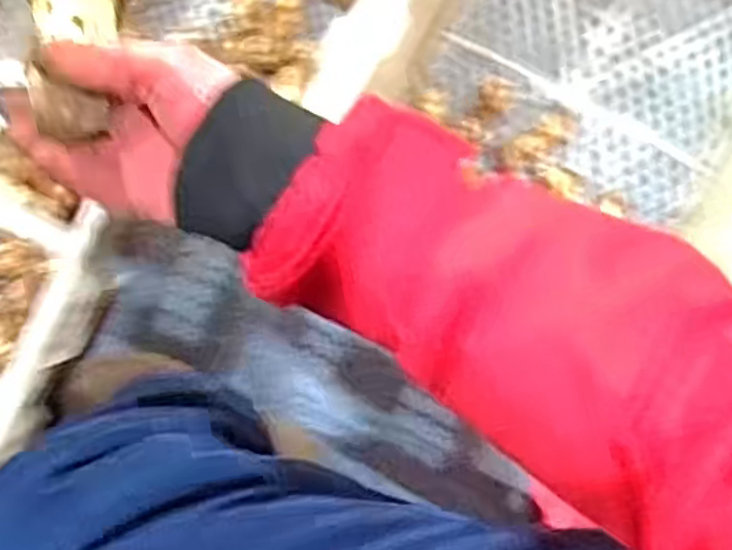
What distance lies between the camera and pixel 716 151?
0.817 meters

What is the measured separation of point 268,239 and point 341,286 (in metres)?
0.037

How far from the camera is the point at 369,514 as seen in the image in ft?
1.208

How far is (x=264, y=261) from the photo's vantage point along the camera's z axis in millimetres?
357

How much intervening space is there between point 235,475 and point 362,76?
1.301 ft

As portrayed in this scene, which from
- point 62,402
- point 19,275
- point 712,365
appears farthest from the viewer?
point 62,402

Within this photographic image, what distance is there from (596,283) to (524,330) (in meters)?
0.032

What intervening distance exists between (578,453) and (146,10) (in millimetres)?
648

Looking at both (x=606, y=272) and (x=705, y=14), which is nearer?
(x=606, y=272)

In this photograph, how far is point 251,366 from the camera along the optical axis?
0.812 metres

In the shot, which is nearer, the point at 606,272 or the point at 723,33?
the point at 606,272

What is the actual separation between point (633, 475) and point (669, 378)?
0.041m

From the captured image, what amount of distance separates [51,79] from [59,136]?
0.027 m

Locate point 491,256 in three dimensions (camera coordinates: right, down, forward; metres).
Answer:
(0.048, -0.007, 0.335)

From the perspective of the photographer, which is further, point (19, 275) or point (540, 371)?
point (19, 275)

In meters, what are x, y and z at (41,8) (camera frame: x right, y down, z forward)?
(-0.151, -0.124, 0.394)

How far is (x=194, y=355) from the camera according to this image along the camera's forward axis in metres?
0.801

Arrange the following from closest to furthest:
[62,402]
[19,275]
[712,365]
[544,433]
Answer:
[712,365]
[544,433]
[19,275]
[62,402]

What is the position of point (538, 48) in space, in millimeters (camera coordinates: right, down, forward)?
(161, -211, 819)

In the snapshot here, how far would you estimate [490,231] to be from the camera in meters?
0.334

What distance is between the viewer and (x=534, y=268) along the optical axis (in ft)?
1.087

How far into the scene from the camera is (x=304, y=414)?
31.78 inches

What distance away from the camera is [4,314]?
61.2 cm
